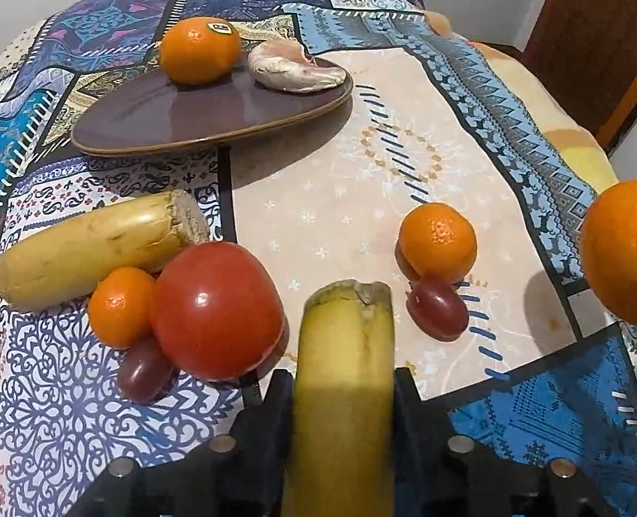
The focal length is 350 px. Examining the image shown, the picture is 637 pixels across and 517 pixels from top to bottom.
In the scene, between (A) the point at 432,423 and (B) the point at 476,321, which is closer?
(A) the point at 432,423

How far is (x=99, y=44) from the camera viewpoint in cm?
29.5

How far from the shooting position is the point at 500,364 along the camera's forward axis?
13.6 centimetres

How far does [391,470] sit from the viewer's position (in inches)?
3.47

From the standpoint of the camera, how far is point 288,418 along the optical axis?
0.095 m

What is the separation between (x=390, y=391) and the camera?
99 millimetres

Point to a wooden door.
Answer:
(613, 13)

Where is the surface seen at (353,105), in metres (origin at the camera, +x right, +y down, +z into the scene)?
(0.023, -0.108, 0.226)

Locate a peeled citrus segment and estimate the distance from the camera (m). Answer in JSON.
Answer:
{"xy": [295, 69], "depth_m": 0.214}

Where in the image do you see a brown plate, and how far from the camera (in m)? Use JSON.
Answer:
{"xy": [163, 120], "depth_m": 0.209}

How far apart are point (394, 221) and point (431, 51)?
227mm

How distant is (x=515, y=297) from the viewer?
157mm

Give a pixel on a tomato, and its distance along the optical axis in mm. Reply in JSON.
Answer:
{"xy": [216, 308], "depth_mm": 106}

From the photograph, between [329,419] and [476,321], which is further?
[476,321]

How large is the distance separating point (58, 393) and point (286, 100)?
0.219 m

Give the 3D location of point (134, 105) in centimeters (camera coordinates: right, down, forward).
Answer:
(-14.2, -12.0, 22.1)

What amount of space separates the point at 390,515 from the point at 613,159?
141.2 cm

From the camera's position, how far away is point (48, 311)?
138 mm

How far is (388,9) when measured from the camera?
0.370 metres

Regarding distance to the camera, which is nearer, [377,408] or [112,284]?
[377,408]

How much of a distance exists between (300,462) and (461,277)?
0.351 ft
